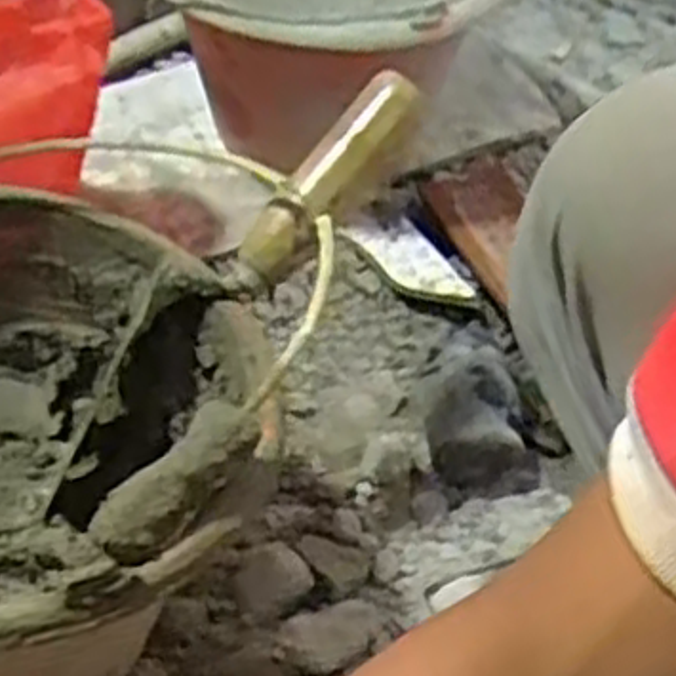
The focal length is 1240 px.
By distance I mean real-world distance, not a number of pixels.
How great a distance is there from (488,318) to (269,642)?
304 millimetres

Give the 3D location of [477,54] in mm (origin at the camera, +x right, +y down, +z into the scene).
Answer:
(115, -234, 1044)

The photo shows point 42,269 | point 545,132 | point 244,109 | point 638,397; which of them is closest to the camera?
point 638,397

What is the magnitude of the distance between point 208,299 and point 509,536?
255 mm

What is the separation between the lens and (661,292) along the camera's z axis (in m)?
0.341

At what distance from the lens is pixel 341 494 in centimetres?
77.1

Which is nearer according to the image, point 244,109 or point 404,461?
point 404,461

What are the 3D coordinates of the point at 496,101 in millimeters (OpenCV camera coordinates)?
(130, -192, 1029)

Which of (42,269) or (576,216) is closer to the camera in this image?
(576,216)

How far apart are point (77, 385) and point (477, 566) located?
0.260m

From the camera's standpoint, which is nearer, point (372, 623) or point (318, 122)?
point (372, 623)

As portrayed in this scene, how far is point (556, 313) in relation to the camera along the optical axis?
35.3 cm

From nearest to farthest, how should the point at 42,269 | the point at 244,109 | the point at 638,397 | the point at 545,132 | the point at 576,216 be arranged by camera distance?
1. the point at 638,397
2. the point at 576,216
3. the point at 42,269
4. the point at 244,109
5. the point at 545,132

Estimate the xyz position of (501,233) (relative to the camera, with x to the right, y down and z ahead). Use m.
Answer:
(0.119, -0.075, 0.905)

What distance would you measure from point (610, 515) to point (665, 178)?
0.095 m

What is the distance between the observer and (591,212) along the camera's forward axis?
0.338 metres

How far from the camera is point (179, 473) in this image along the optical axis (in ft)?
1.677

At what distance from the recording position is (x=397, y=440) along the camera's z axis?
799mm

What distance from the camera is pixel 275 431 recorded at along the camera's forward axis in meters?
0.565

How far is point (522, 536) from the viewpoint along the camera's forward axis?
760mm

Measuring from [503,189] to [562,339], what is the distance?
0.613 meters

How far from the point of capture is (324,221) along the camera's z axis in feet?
1.921

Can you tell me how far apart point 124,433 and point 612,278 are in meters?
0.377
